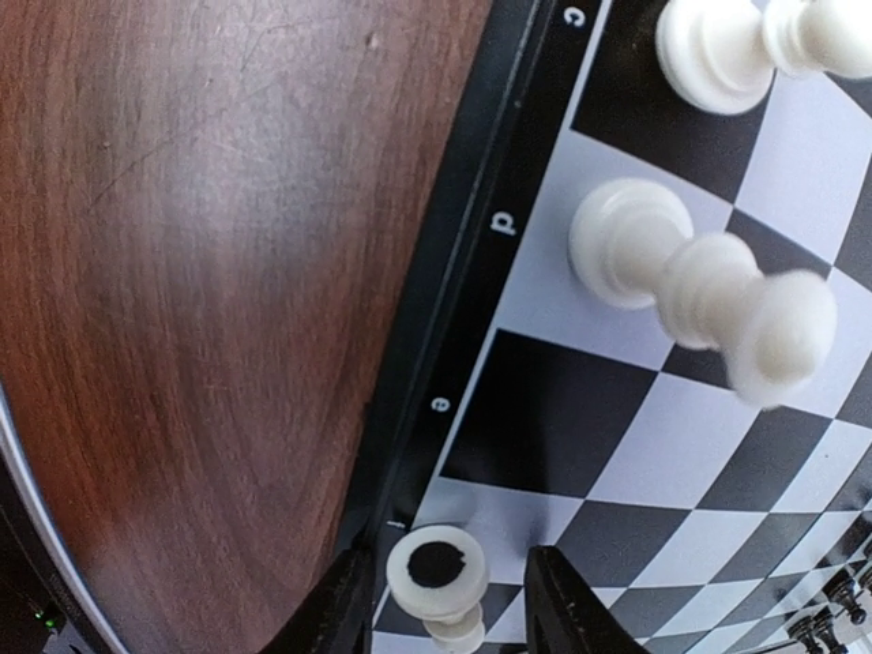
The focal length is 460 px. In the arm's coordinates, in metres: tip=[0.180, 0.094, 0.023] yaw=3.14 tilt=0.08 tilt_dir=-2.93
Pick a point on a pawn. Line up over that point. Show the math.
Pawn: pixel (438, 566)
Spot straight below the gripper: (450, 571)
Offset right in the picture ≈ -0.003 m
Offset up in the picture ≈ 0.004 m
Picture right, in the arm's axes = (cos(yaw), sin(yaw)) = (cos(3.14), sin(3.14)) = (-1.000, 0.002)
Picture up, in the arm's axes = (-sin(yaw), cos(yaw)) = (-0.002, -1.000)
Move = offset right * picture right + offset up * picture up = -0.003 * (-1.000, 0.002) + 0.004 * (-0.002, -1.000) = (0.003, -0.004) m
New position = tip + move = (0.180, 0.094) + (0.003, -0.004) = (0.183, 0.090) m
Distance to move = sqrt(0.003^2 + (-0.004)^2) = 0.005 m
Lined up to begin with (within 0.02 m)? 0.005 < 0.02, so yes
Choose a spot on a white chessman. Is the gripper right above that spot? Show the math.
White chessman: pixel (636, 255)
Spot straight below the gripper: (450, 571)
Offset right in the picture ≈ 0.023 m
Offset up in the picture ≈ 0.072 m
Picture right, in the arm's axes = (cos(yaw), sin(yaw)) = (cos(3.14), sin(3.14)) = (-1.000, 0.002)
Picture up, in the arm's axes = (-sin(yaw), cos(yaw)) = (-0.002, -1.000)
Move = offset right * picture right + offset up * picture up = 0.023 * (-1.000, 0.002) + 0.072 * (-0.002, -1.000) = (-0.023, -0.072) m
New position = tip + move = (0.180, 0.094) + (-0.023, -0.072) = (0.157, 0.022) m
Distance to move = sqrt((-0.023)^2 + (-0.072)^2) = 0.076 m
Lined up (within 0.02 m)? 0.076 >= 0.02, so no
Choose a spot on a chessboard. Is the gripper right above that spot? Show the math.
Chessboard: pixel (574, 432)
Spot straight below the gripper: (450, 571)
Offset right in the picture ≈ 0.023 m
Offset up in the picture ≈ 0.036 m
Picture right, in the arm's axes = (cos(yaw), sin(yaw)) = (cos(3.14), sin(3.14)) = (-1.000, 0.002)
Picture up, in the arm's axes = (-sin(yaw), cos(yaw)) = (-0.002, -1.000)
Move = offset right * picture right + offset up * picture up = 0.023 * (-1.000, 0.002) + 0.036 * (-0.002, -1.000) = (-0.023, -0.036) m
New position = tip + move = (0.180, 0.094) + (-0.023, -0.036) = (0.157, 0.058) m
Distance to move = sqrt((-0.023)^2 + (-0.036)^2) = 0.043 m
Lined up (within 0.02 m)? 0.043 >= 0.02, so no
